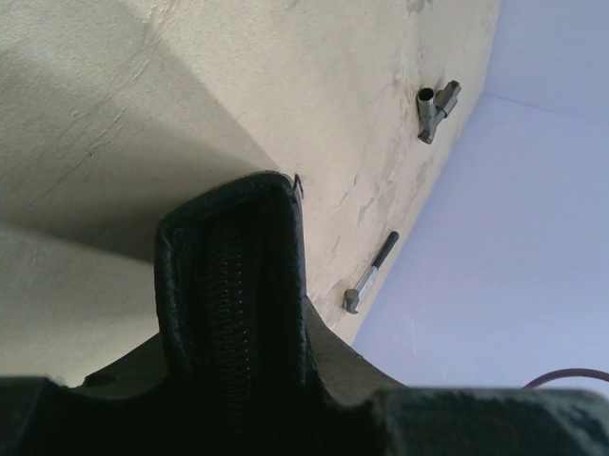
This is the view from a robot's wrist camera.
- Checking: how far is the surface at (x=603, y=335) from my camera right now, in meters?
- Its depth is about 0.713m.
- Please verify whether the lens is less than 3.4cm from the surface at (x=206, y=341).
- no
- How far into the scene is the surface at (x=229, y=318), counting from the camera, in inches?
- 3.0in, roughly.
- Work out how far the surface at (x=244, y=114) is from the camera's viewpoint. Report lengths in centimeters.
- It's roughly 22.3cm from the lens.
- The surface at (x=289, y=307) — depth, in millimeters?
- Roughly 77mm.
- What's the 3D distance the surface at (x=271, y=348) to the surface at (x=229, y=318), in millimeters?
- My estimate is 10mm.
